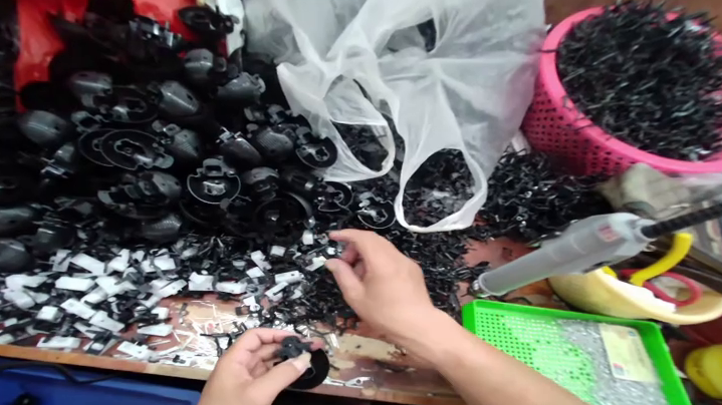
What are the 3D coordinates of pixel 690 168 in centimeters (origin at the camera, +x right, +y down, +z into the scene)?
(42.8, -5.0, 48.0)

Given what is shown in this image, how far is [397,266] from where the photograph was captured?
0.832 feet

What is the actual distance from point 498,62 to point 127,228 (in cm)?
55.7

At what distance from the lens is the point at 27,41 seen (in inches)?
13.16

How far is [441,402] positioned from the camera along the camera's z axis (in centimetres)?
29.1

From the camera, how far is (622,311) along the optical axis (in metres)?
0.36

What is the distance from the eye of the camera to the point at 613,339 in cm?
38.7

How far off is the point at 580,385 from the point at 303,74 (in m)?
0.57

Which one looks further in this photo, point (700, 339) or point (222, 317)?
point (700, 339)

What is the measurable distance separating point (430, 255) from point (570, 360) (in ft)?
0.79

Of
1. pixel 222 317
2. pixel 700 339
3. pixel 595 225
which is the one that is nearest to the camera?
pixel 595 225

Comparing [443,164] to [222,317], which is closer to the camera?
[222,317]

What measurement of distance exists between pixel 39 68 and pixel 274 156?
25.1 centimetres

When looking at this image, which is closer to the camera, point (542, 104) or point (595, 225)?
point (595, 225)

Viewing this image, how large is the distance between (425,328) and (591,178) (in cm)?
42.2

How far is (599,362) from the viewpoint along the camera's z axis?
1.194ft

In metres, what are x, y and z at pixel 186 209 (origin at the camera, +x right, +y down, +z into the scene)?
(-0.187, 0.011, 0.330)

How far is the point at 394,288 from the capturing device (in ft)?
0.81

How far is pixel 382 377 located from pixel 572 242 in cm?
26.0

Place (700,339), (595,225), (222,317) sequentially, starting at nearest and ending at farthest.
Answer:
(595,225), (222,317), (700,339)

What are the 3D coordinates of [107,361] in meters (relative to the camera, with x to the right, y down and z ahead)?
(-0.251, 0.203, 0.251)

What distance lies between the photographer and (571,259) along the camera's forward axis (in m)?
0.26

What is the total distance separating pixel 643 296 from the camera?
35.7 centimetres
